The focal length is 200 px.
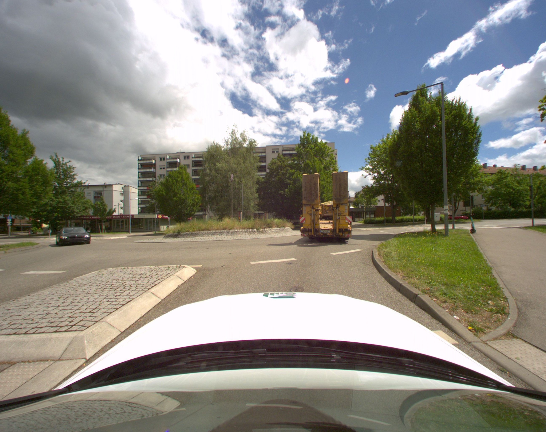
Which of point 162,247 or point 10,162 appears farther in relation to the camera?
point 10,162

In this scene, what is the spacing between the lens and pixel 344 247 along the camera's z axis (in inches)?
337

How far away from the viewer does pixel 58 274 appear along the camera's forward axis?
18.9ft

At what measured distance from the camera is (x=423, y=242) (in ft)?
26.1

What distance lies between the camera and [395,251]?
6.62 m

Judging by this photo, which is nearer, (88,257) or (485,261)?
(485,261)

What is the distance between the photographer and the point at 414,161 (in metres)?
13.2

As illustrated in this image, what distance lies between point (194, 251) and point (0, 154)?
15053 mm

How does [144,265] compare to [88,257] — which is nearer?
[144,265]

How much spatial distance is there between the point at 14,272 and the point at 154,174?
68.1 metres

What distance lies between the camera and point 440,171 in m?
12.4

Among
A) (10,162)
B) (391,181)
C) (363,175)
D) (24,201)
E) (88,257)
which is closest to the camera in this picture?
(88,257)

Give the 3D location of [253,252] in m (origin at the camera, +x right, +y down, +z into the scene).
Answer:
(-0.94, 1.47, 8.15)

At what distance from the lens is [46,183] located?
48.3ft

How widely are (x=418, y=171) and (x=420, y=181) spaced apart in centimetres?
62

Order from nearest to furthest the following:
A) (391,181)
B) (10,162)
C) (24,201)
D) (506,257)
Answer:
(506,257) → (10,162) → (24,201) → (391,181)

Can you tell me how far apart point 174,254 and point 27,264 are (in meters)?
5.10

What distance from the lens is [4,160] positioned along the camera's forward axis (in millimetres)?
12927

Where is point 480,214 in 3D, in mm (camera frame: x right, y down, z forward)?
(47438, -24, 47659)

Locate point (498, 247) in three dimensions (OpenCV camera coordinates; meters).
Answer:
(8.06, 1.16, 7.44)

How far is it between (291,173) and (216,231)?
2470 cm

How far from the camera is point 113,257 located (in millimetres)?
8056

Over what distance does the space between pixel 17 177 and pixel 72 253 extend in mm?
11008
